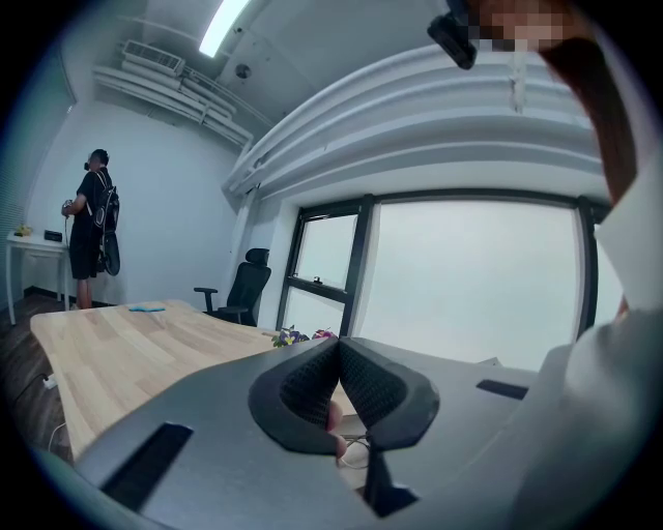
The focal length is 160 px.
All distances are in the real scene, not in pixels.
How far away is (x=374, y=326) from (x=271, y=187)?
1973 millimetres

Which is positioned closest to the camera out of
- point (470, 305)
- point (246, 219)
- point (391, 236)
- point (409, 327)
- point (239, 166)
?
point (470, 305)

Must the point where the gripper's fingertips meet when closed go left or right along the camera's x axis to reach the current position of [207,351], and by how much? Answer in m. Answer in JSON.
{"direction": "left", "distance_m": 0.413}

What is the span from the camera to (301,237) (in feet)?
5.881

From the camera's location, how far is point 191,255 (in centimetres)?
167.8

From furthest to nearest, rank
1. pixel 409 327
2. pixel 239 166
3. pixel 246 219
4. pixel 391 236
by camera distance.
pixel 246 219 → pixel 239 166 → pixel 391 236 → pixel 409 327

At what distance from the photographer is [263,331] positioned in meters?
0.658

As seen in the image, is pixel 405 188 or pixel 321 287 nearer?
pixel 405 188

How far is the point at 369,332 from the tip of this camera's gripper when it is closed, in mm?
1227

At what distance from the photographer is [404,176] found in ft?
3.031

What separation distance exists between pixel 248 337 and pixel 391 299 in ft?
3.210

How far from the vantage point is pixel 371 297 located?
48.61 inches

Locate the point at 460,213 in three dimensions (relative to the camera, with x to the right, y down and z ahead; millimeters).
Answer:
(898, -357, 912)

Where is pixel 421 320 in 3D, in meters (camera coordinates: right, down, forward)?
(0.610, 0.402, 0.987)

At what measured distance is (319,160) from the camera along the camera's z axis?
1.245m

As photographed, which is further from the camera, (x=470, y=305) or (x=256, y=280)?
(x=256, y=280)

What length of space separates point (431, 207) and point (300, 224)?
1357 millimetres

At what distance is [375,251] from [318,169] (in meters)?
0.926

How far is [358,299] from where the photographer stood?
4.019ft

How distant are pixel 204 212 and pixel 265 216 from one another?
95.7 centimetres

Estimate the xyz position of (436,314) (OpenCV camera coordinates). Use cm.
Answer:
(69.9, 34.8, 93.4)

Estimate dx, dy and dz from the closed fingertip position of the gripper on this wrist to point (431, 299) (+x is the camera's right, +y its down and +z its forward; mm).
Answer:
(664, 198, 861)

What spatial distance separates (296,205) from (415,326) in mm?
1711

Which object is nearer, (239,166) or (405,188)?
(405,188)

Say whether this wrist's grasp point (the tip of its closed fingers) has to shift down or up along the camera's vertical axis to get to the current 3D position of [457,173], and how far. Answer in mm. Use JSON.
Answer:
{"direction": "up", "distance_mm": 610}

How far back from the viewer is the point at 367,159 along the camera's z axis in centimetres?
103.3

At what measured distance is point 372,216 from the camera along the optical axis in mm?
1271
